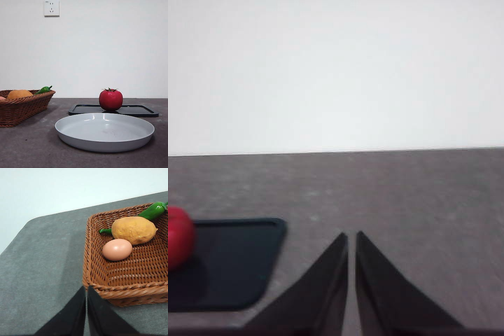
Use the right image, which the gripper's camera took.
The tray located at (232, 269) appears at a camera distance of 15.3 in.
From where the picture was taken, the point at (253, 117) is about 27.9 in away.
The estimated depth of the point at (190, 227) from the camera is 15.7 in.
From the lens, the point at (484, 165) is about 24.8 in away.
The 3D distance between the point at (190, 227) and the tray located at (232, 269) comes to 2.9 in.
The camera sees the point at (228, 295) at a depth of 13.8 in.
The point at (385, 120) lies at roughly 27.5 in from the camera.
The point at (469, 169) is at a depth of 24.1 in.
